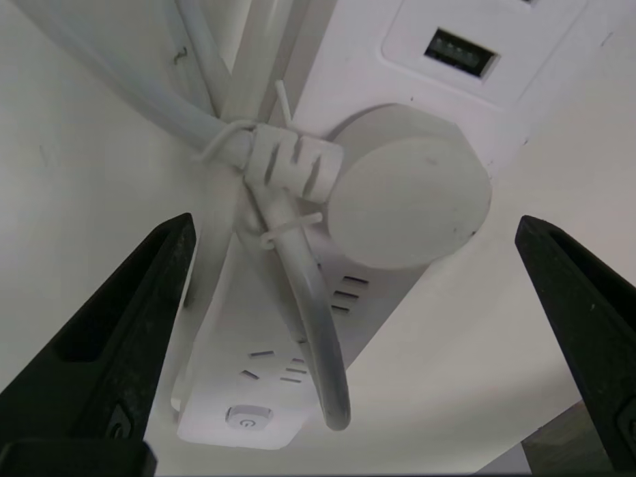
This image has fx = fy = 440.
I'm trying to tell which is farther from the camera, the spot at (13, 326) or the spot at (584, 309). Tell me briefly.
It would be the spot at (13, 326).
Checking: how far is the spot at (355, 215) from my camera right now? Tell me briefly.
8.1 cm.
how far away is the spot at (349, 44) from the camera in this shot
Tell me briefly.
It's about 7.6 cm away.
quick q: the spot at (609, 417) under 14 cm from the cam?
Yes.
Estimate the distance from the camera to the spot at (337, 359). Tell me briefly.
10.0 cm from the camera.
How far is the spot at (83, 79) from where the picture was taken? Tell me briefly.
Somewhere near 11.0 cm.
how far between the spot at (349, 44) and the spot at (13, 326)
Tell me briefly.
About 17.7 cm.
